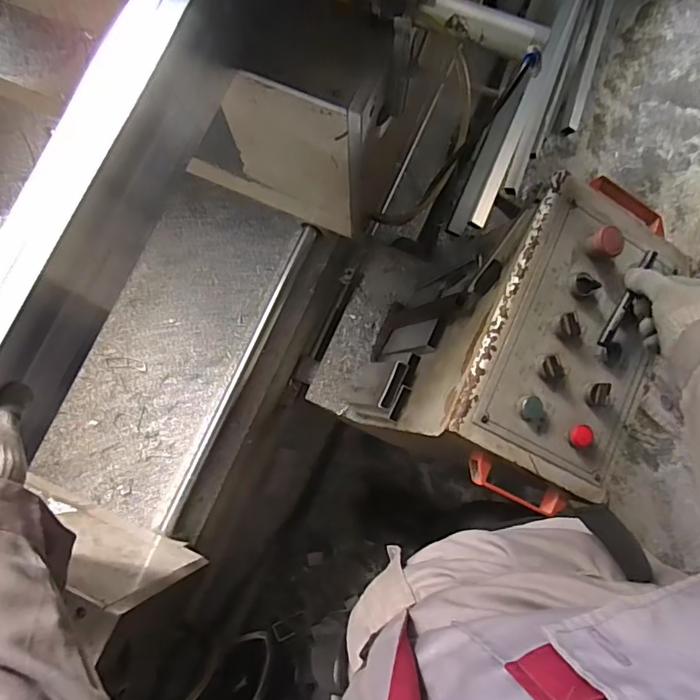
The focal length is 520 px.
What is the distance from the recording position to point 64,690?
0.28 meters

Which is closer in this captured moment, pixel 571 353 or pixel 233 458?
pixel 571 353

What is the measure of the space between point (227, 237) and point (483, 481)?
747 mm

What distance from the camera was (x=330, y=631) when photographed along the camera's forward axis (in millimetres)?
508

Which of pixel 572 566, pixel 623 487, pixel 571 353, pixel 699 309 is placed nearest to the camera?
pixel 572 566

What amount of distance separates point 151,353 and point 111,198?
1.858 feet

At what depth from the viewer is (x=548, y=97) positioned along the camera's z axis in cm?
156.1

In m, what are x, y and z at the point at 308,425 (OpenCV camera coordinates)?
(-0.101, 0.184, 1.233)

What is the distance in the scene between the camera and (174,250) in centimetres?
107.5

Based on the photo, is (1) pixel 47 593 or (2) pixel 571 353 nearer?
(1) pixel 47 593

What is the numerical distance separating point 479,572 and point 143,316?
848 mm

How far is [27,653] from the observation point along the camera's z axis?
0.948 ft

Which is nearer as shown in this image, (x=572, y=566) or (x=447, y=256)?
(x=572, y=566)

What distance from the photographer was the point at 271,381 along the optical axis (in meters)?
0.95

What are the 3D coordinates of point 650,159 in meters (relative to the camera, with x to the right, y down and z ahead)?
(0.895, -0.560, 1.628)

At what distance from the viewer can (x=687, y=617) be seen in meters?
0.23

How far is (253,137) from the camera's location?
776 mm

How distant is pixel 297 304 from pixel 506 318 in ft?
1.46

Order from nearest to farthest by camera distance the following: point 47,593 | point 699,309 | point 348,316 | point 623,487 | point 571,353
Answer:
1. point 47,593
2. point 699,309
3. point 571,353
4. point 348,316
5. point 623,487

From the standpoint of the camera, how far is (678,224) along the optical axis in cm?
158.1

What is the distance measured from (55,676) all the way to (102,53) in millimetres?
506

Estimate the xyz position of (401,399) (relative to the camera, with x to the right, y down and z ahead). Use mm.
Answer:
(81, 82, 830)

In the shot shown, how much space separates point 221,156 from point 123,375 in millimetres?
455
